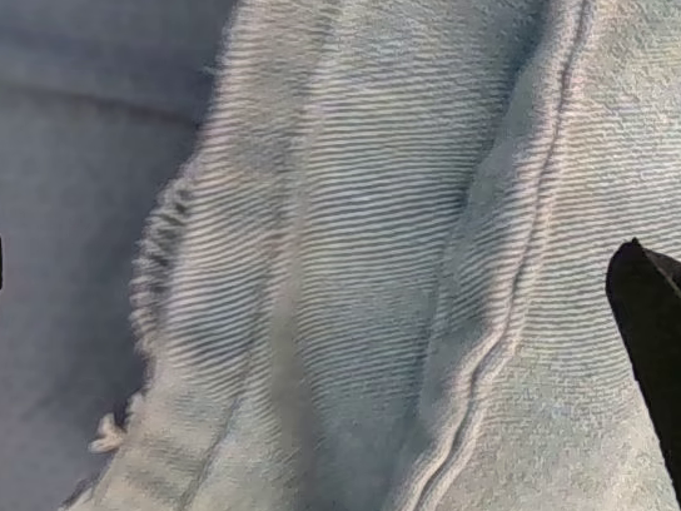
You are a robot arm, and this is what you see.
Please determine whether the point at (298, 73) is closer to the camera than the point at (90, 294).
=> Yes
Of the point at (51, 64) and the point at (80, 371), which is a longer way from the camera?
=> The point at (80, 371)
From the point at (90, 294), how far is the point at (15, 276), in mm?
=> 17 mm
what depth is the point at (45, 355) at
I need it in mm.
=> 176 mm
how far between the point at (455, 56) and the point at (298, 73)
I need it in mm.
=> 29 mm
